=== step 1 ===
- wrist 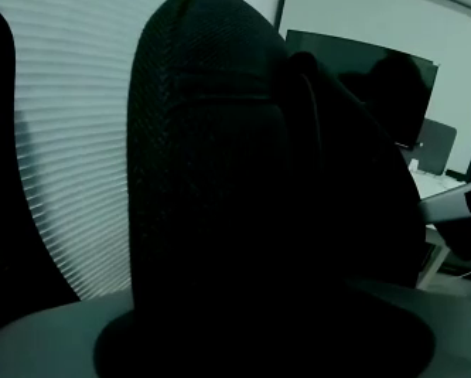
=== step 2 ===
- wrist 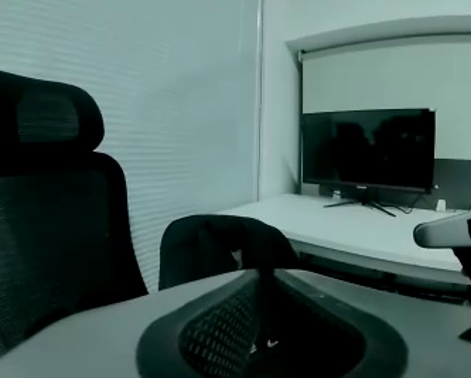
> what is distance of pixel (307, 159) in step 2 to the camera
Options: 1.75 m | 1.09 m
1.09 m
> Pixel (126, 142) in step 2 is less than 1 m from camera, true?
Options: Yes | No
Yes
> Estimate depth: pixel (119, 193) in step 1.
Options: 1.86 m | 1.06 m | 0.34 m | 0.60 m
0.60 m
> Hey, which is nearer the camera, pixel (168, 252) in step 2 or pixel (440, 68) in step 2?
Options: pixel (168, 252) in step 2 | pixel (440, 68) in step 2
pixel (168, 252) in step 2
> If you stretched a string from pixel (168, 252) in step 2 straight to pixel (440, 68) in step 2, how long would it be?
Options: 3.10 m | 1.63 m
1.63 m
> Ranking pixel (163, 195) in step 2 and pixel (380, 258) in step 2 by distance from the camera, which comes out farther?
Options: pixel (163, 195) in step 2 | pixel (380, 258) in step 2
pixel (163, 195) in step 2
